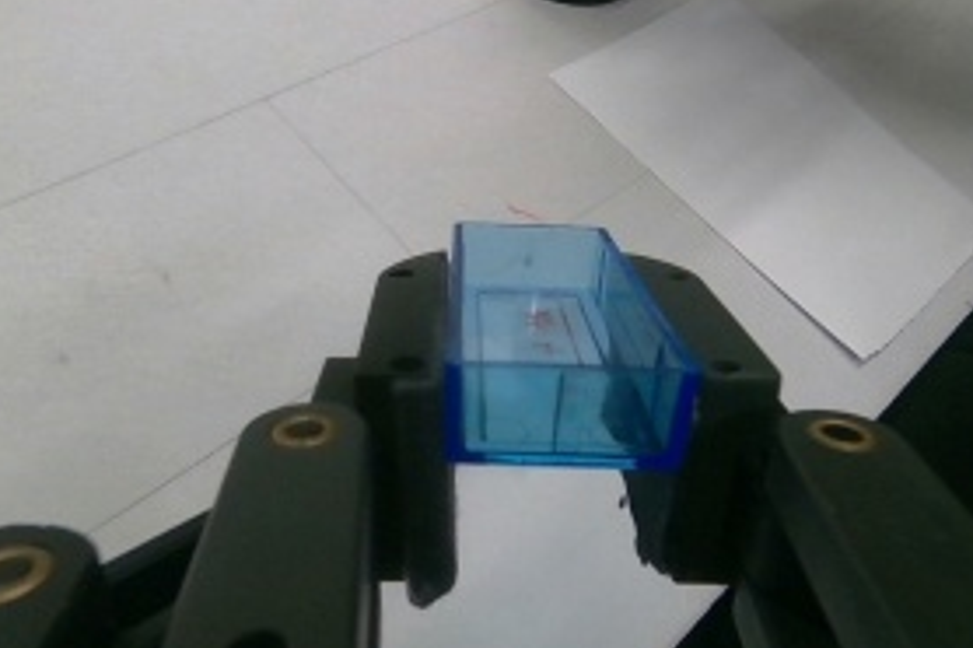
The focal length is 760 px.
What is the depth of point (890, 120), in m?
0.303
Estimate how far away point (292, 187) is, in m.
0.226
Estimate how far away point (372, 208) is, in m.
0.229
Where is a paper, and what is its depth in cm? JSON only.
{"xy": [848, 222], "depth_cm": 27.0}
